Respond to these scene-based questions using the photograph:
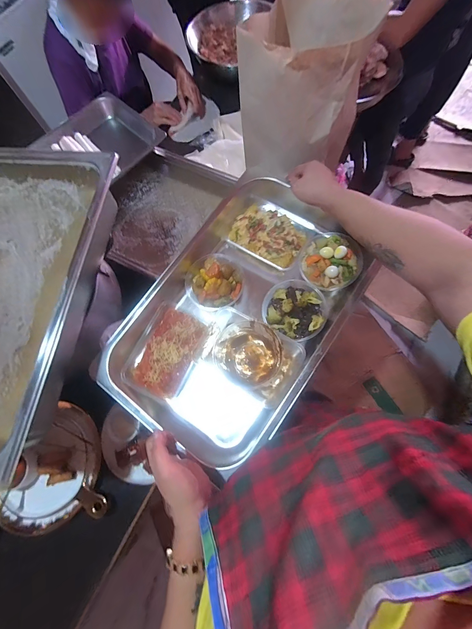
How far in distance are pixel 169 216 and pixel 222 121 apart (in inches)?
16.85

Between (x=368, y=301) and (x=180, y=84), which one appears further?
(x=368, y=301)

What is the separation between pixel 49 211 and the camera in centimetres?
48.6

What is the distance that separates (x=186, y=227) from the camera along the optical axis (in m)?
0.695

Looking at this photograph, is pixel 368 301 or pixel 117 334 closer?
pixel 117 334

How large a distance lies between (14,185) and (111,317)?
0.308 metres

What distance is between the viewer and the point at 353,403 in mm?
1329

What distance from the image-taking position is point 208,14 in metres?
0.894

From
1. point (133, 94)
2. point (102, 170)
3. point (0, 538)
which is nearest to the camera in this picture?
point (102, 170)

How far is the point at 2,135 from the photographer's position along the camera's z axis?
1.202 m

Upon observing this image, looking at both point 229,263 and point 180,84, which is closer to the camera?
point 229,263

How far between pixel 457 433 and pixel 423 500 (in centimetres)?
7.2

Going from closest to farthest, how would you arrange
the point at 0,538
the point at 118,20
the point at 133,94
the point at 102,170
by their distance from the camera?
1. the point at 102,170
2. the point at 0,538
3. the point at 118,20
4. the point at 133,94

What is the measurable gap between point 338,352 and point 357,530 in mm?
1319

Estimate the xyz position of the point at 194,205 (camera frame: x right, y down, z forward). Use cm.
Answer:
(-11.2, -29.5, 71.9)

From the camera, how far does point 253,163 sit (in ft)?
2.075

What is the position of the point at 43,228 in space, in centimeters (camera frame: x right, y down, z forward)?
(-34.5, -15.4, 47.6)

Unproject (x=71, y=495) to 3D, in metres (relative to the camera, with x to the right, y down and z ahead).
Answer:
(-0.357, 0.392, 0.577)

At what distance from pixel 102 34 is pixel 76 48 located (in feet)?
0.294

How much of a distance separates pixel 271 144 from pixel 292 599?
0.674 m

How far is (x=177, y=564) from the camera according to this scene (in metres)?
0.302

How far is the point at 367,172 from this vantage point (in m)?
1.391

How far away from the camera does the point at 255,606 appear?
0.183 metres
